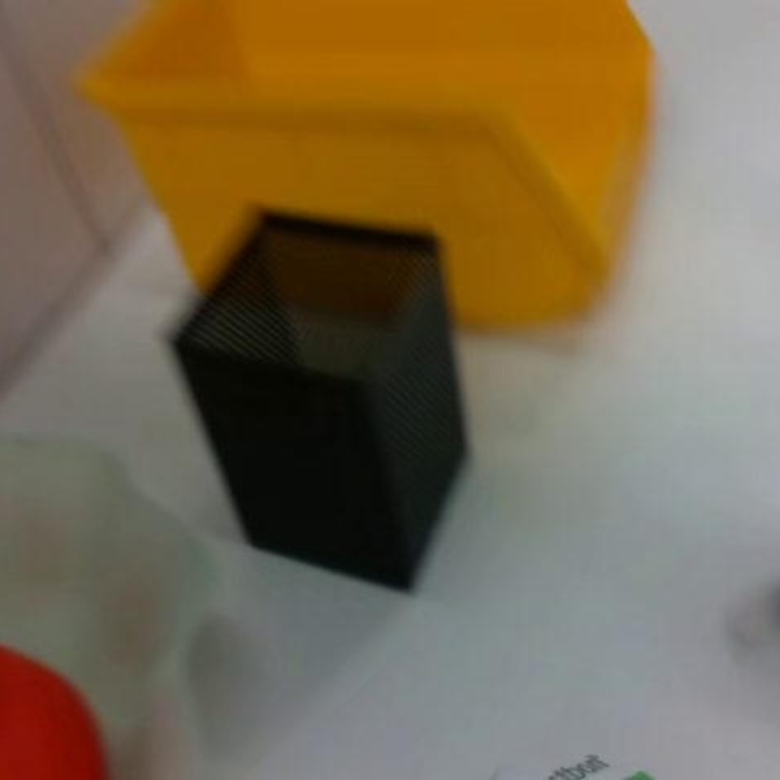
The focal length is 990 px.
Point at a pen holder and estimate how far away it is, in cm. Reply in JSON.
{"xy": [333, 408], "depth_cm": 29.3}
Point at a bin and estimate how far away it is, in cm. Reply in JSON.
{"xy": [382, 132], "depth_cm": 37.7}
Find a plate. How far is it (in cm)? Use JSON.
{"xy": [26, 520], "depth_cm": 37.1}
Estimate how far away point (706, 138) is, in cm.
48.8
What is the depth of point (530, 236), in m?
0.40
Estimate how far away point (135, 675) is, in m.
0.35
